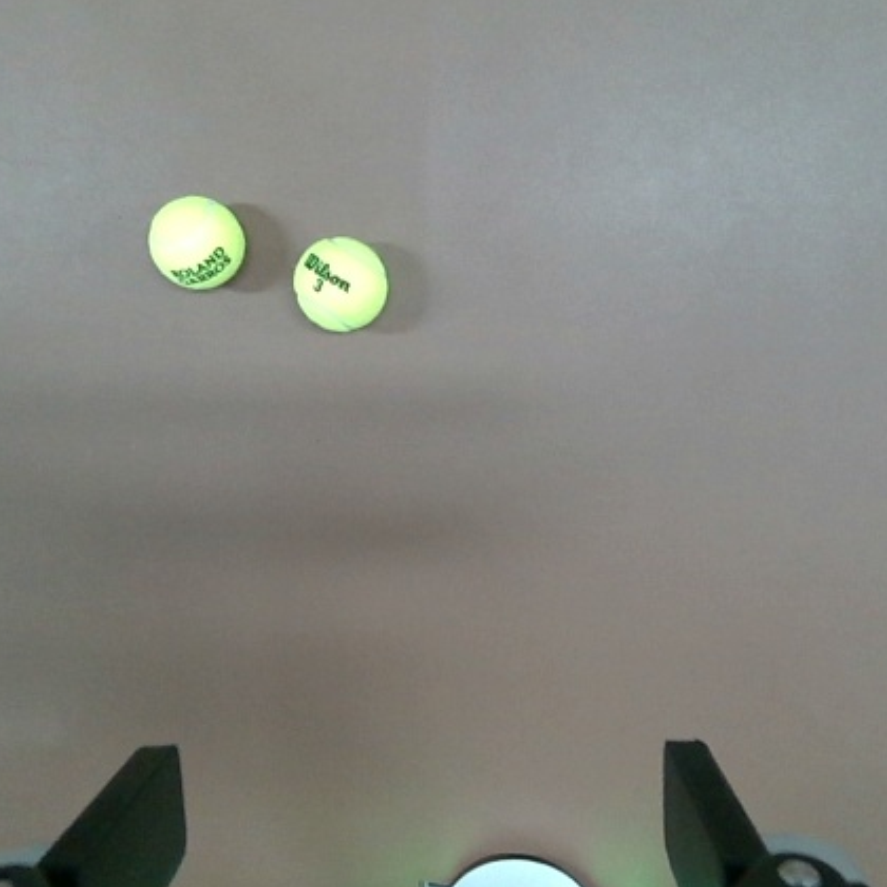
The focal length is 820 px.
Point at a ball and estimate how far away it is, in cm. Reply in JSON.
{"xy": [199, 243], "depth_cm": 58.7}
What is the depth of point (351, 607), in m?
0.709
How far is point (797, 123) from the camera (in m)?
0.590
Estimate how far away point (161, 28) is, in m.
0.612
